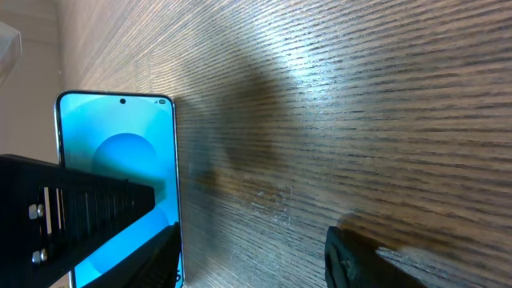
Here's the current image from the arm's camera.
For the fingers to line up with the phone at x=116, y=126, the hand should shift 0.08 m left.
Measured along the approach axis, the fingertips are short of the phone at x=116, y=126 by 0.08 m.
